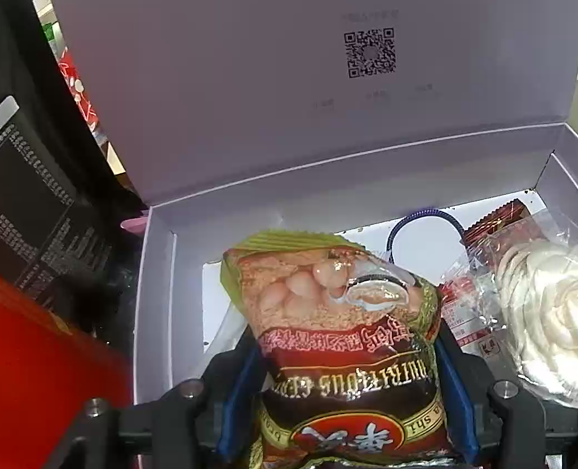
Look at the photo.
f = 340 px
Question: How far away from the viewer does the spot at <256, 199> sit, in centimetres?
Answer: The spot at <256, 199> sits about 16 centimetres away.

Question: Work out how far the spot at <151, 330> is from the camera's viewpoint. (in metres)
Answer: 0.13 metres.

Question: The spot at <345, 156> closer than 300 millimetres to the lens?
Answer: Yep

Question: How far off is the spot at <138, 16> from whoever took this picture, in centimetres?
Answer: Its depth is about 9 centimetres.

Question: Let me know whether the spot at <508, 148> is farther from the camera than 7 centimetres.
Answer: Yep

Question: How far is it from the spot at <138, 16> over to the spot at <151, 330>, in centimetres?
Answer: 12 centimetres or so.

